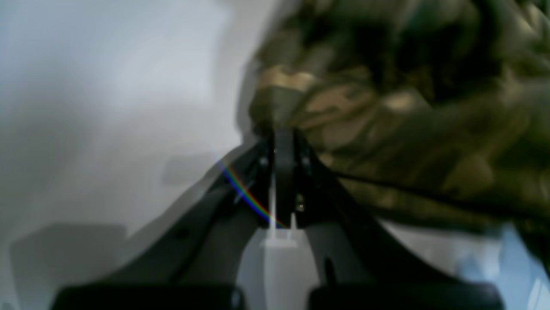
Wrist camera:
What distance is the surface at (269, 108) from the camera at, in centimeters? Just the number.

11.7

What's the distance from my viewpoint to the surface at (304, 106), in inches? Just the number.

4.9

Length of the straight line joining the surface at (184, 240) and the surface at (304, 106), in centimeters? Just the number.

8.8

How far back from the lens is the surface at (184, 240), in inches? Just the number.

2.4

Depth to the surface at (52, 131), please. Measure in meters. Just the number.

0.097

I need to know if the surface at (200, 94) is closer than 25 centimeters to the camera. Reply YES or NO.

YES

